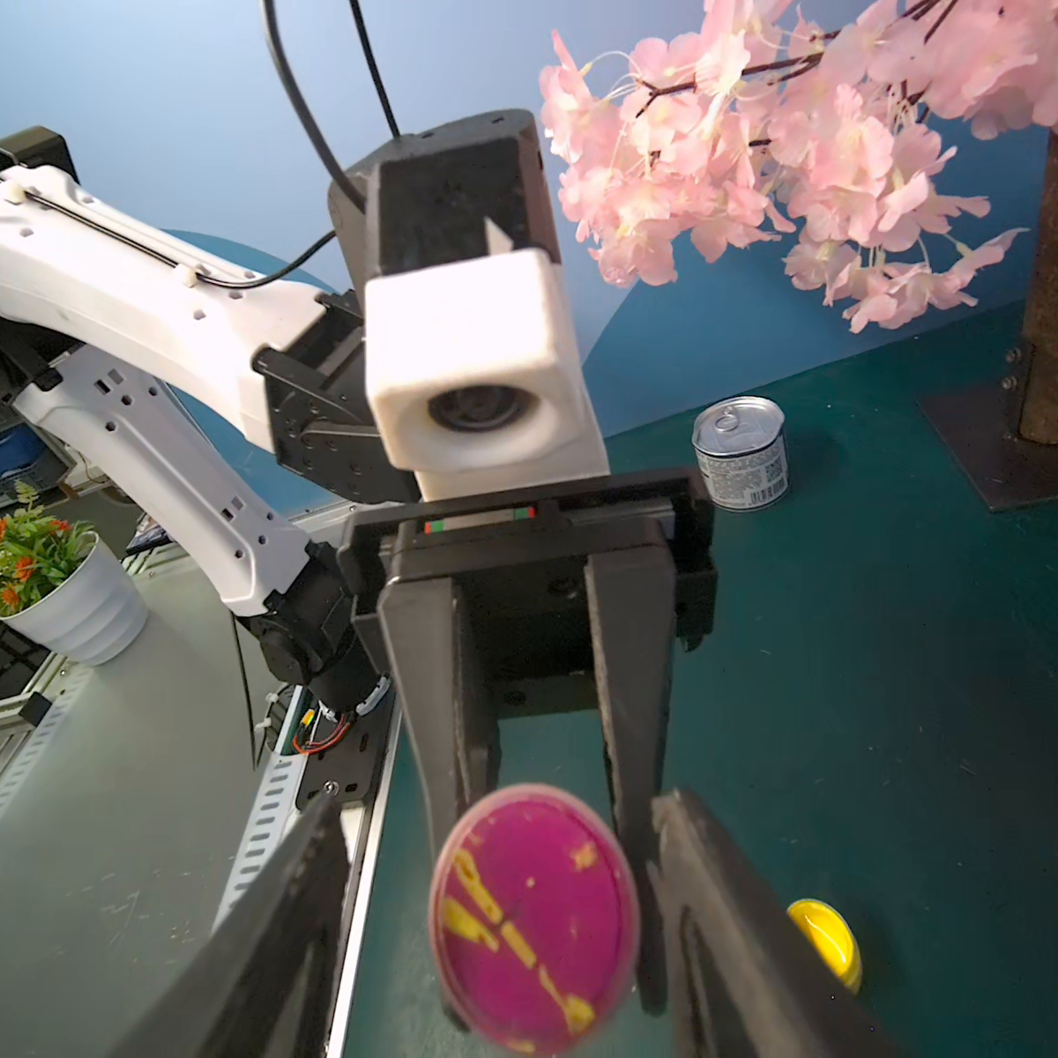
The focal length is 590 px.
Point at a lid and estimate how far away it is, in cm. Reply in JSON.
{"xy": [532, 890], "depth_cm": 8.9}
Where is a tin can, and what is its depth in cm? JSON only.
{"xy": [739, 428], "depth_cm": 51.7}
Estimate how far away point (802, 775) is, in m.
0.359
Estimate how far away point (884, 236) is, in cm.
27.1
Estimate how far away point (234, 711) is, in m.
0.604
